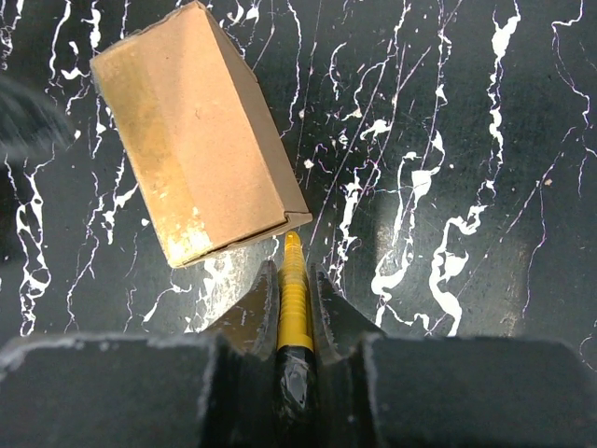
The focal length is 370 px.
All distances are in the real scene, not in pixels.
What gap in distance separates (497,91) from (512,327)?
6.35 inches

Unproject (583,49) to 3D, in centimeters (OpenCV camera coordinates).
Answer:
(18.3, -11.6, 23.6)

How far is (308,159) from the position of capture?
0.870 feet

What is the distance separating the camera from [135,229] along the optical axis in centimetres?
28.7

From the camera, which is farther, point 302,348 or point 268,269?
point 268,269

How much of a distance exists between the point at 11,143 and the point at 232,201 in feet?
0.27

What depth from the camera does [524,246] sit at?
247 millimetres

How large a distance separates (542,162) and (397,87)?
0.11 m

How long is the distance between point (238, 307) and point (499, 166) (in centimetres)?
22.1

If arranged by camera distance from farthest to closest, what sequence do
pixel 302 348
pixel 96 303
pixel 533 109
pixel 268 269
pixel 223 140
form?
pixel 96 303 → pixel 533 109 → pixel 223 140 → pixel 268 269 → pixel 302 348

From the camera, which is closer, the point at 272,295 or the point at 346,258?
the point at 272,295

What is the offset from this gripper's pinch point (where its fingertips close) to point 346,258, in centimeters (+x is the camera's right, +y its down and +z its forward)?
(3.4, 0.2, 11.6)

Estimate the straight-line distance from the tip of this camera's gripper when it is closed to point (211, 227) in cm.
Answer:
4.9

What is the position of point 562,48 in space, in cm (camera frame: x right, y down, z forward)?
(17.1, -11.8, 23.7)

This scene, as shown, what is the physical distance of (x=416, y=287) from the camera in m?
0.26

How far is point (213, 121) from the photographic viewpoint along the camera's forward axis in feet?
0.55

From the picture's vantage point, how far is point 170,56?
6.65 inches

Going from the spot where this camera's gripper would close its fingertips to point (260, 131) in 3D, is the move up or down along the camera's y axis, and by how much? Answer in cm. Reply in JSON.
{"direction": "up", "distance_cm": 6.8}

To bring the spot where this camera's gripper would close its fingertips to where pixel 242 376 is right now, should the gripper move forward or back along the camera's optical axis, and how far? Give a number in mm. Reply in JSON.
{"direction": "back", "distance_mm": 103}

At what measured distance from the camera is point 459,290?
0.836ft

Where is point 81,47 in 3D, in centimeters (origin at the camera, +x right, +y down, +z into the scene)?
(-17.5, -14.3, 28.6)

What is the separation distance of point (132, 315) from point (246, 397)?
0.904 ft

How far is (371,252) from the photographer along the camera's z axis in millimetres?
262

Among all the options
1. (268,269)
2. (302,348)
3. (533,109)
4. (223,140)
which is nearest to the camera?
(302,348)

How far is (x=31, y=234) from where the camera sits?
0.989ft

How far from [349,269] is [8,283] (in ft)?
0.94

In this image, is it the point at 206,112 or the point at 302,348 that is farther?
the point at 206,112
